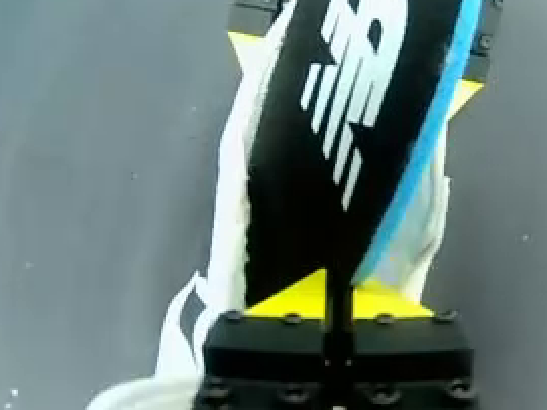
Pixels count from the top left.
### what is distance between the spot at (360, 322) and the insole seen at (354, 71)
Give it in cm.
6.1 cm

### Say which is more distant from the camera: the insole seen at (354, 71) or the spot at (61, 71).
The spot at (61, 71)

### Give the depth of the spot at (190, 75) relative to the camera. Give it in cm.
24.1 cm

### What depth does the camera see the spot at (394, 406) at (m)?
0.070 m

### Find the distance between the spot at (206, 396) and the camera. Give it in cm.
7.5 cm

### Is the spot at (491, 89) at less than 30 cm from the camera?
Yes

